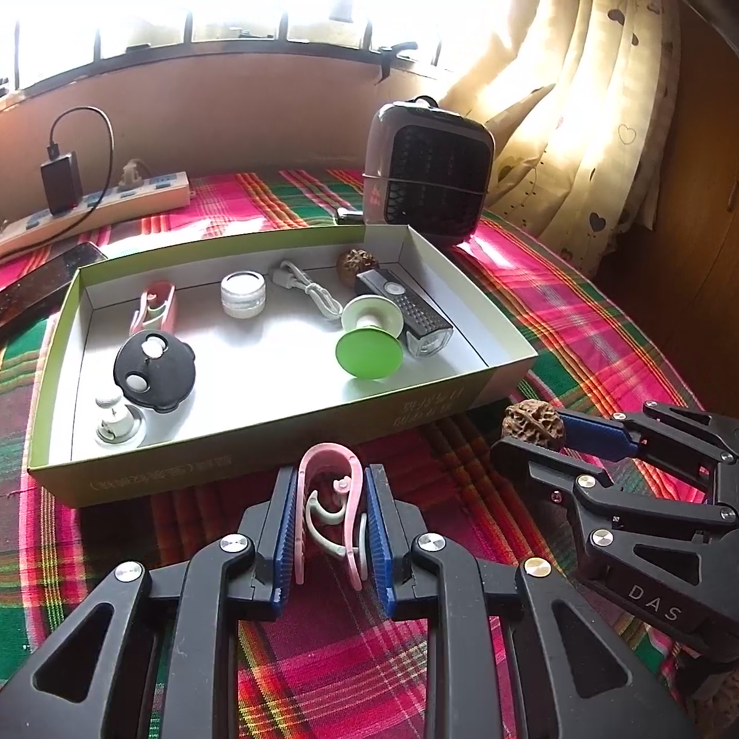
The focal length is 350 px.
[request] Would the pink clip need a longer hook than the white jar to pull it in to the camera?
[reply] no
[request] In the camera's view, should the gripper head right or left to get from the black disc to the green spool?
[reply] right
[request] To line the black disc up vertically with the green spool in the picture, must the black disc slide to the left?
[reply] no
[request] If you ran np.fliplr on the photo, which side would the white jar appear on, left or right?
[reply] right
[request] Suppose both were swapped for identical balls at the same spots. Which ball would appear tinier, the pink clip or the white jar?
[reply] the white jar
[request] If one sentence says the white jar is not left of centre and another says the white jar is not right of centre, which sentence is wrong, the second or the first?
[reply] the first
